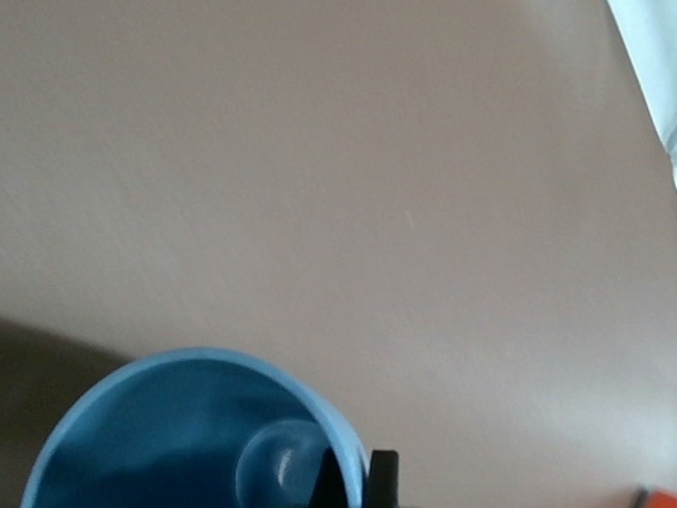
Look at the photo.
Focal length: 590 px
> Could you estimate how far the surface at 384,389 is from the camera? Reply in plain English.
Roughly 33.9 centimetres.
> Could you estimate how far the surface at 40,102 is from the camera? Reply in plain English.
Roughly 19.4 centimetres.
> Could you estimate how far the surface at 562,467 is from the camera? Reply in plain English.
Roughly 58.2 centimetres.
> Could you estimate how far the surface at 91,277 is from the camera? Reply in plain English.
Roughly 21.0 centimetres.
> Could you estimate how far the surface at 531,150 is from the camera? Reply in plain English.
Roughly 44.9 centimetres.
